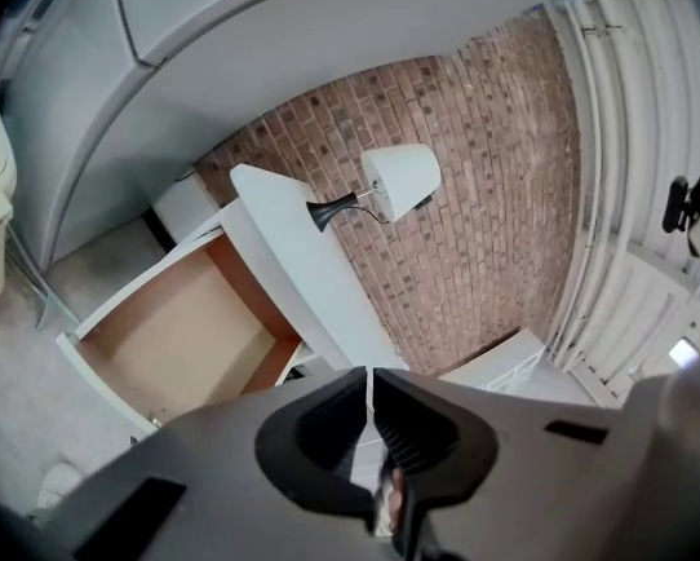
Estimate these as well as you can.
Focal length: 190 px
(1) how far away is the surface at (208, 142) from the camera in this shot
In centimetres, please. Round it.
Solution: 51 centimetres
(2) Work out how far the surface at (337, 162) is from the camera's viewpoint. In centimetres, please. Round it.
Solution: 71 centimetres
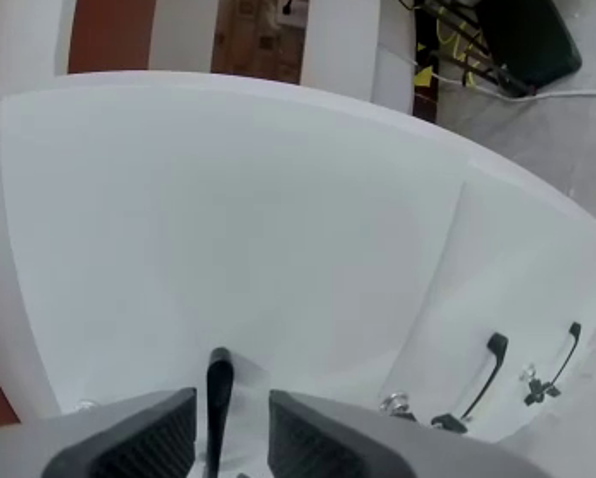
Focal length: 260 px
(3) how far away is the surface at (184, 336) from the camera in this shot
In centimetres, please. Round it.
Solution: 9 centimetres
(4) Work out how far the surface at (249, 304) is from the camera's viewpoint. In centimetres, please. Round it.
Solution: 9 centimetres
